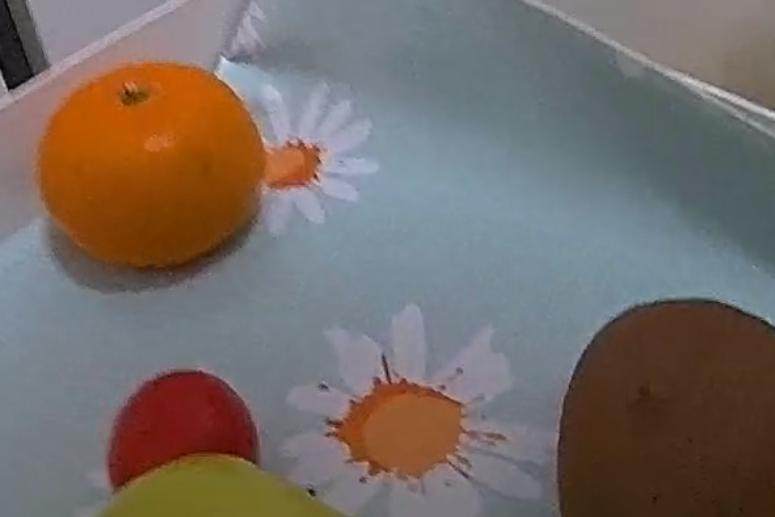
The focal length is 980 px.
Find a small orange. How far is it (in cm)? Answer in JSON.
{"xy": [154, 160], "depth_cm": 23.6}
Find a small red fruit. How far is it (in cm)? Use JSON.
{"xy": [182, 415], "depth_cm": 18.7}
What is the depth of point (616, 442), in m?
0.157
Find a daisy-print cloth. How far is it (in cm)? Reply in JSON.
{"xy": [525, 184], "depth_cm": 24.7}
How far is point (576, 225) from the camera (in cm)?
23.7
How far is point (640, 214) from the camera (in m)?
0.229
